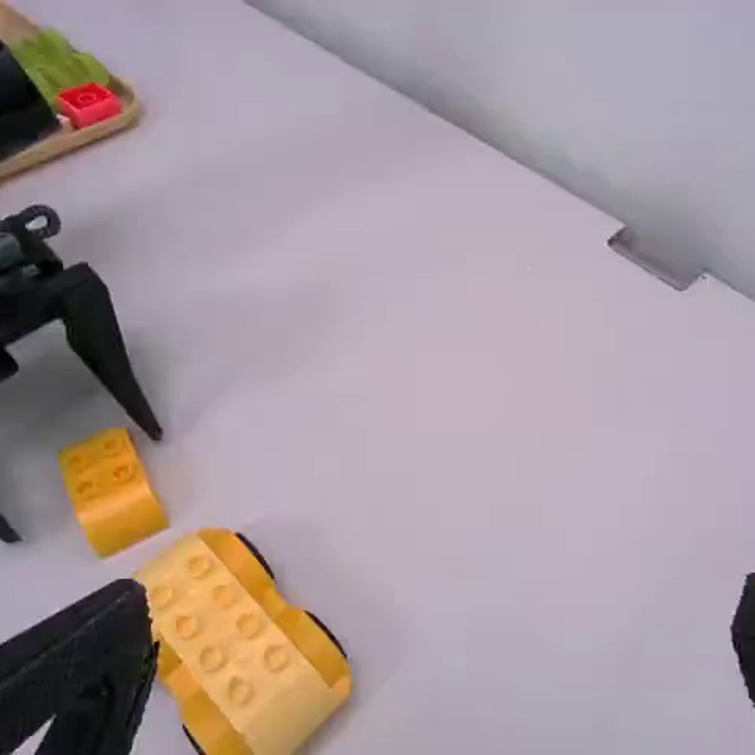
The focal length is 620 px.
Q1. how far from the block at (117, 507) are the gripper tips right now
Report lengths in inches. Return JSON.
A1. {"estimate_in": 9.0}

